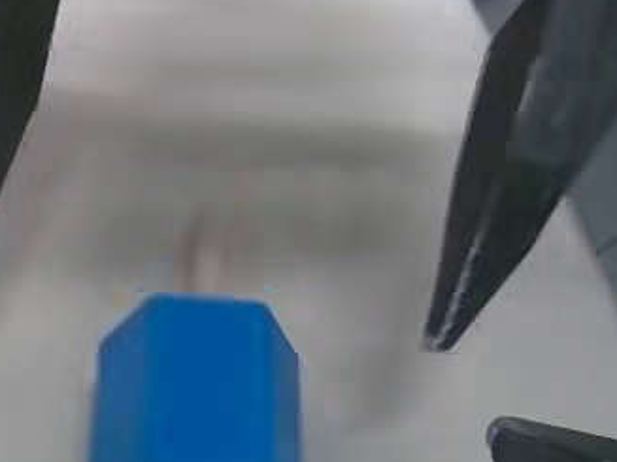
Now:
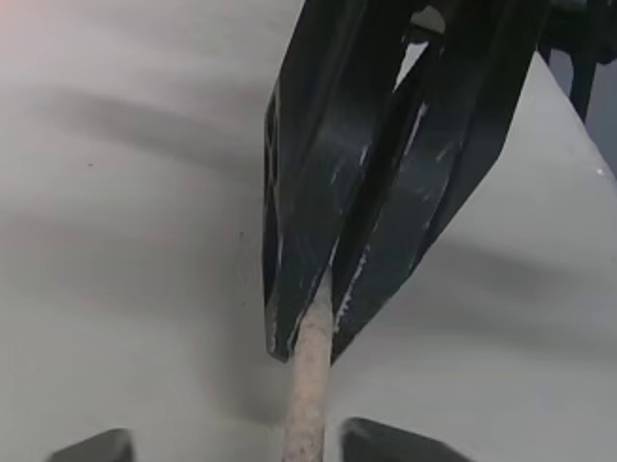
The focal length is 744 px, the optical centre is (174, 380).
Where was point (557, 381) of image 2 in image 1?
[453, 423]
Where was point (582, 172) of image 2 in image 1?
hidden
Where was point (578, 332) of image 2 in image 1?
[479, 354]
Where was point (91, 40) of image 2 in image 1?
out of view
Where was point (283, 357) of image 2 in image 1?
moved
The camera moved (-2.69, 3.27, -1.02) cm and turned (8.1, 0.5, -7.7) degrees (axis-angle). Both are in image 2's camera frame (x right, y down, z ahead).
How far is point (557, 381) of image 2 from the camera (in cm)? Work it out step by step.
In image 1: (453, 423)
Lens distortion: small
Corrected for the turn = (453, 423) rotated by (-8.1, -0.5, 7.7) degrees = (436, 567)
Disparity in y = 567 − 381 = 186 px
Pixels from centre = 567 − 380 = 187 px
Depth = (focal length × move down − pixels from centre × move ahead) / disparity = (744 × 3.27 − 187 × (-1.02)) / 186 = (2432.88 − (-190.74)) / 186 = 2623.62 / 186 = 14.1 cm
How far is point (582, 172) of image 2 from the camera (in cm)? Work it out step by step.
In image 1: hidden, so can't triangulate
Estimated depth ≈ 19.6 cm
